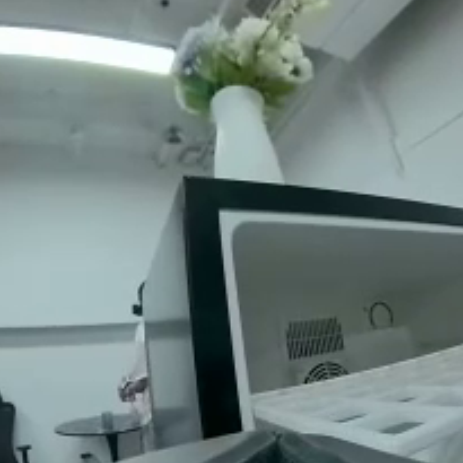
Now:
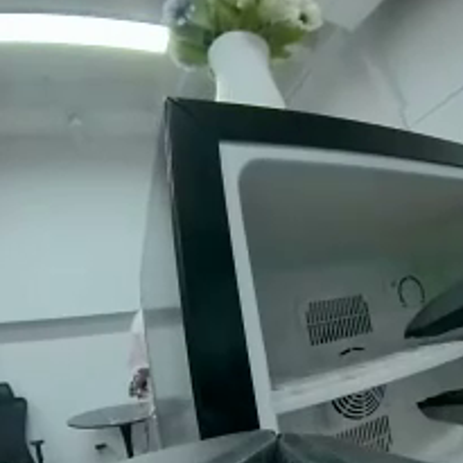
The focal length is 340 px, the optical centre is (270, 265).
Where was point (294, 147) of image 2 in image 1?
[273, 213]
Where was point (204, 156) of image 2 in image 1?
[208, 222]
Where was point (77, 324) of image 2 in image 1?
[69, 333]
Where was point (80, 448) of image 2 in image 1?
[65, 455]
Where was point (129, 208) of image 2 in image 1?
[124, 222]
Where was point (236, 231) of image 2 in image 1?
[229, 275]
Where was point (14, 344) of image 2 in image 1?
[5, 349]
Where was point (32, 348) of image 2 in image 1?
[23, 355]
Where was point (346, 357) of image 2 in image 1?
[319, 372]
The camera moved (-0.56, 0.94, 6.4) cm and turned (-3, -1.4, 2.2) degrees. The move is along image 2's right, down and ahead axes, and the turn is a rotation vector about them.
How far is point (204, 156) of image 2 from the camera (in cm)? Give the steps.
In image 1: (208, 222)
Lens distortion: small
Without the rotation = (208, 222) rotated by (3, 1.4, -2.2) degrees = (214, 206)
Disparity in y = 206 - 156 = 50 px
Pixels from centre = 206 - 265 = -59 px
Depth = (focal length · move down - pixels from centre · move ahead) / disparity = (340 · 0.94 - (-59) · 6.4) / 50 = (319.6 - (-377.6)) / 50 = 697.2 / 50 = 13.9 cm
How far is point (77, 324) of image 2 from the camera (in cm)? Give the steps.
In image 1: (69, 333)
Lens distortion: too large to triangulate
Depth ≈ 247.0 cm
